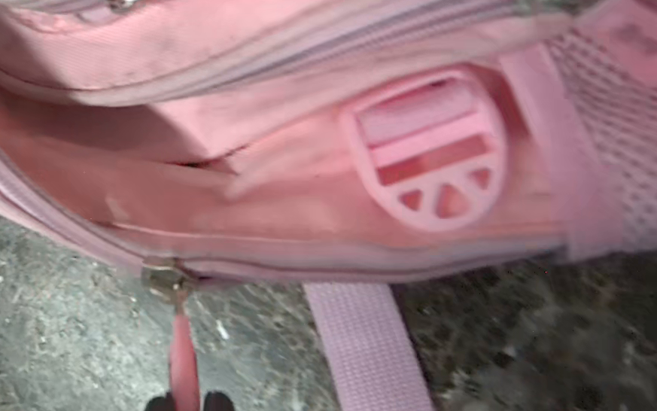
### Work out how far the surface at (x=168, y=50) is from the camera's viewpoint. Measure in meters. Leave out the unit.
0.129

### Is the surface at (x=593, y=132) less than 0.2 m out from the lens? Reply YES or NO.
YES

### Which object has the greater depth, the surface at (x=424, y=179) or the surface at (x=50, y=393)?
surface at (x=50, y=393)

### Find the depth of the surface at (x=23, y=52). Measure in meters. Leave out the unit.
0.136

